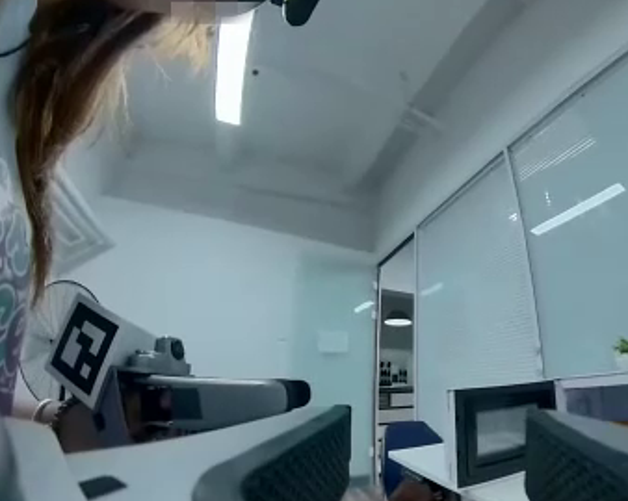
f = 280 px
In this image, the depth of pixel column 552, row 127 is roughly 100.7 cm.
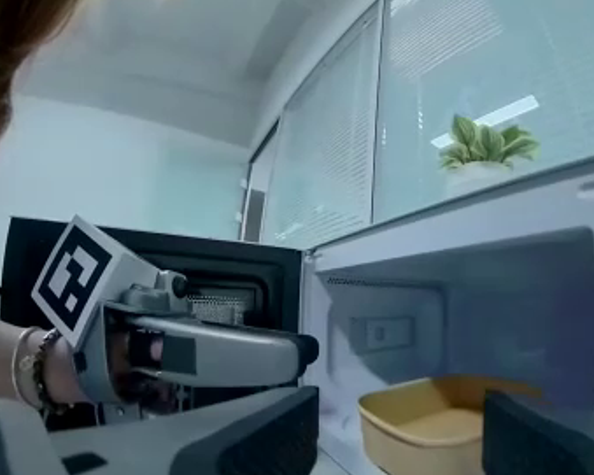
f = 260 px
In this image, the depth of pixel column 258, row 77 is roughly 294.8 cm.
